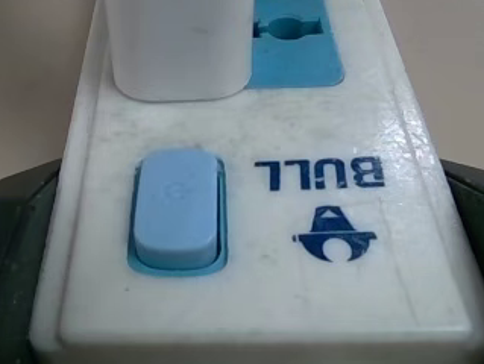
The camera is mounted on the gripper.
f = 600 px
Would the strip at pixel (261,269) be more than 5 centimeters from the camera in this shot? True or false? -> true
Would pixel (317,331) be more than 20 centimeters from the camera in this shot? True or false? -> false
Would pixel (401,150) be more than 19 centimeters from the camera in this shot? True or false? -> false
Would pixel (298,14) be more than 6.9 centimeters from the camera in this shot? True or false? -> true
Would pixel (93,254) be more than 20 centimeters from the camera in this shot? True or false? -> false
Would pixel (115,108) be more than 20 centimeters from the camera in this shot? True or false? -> false
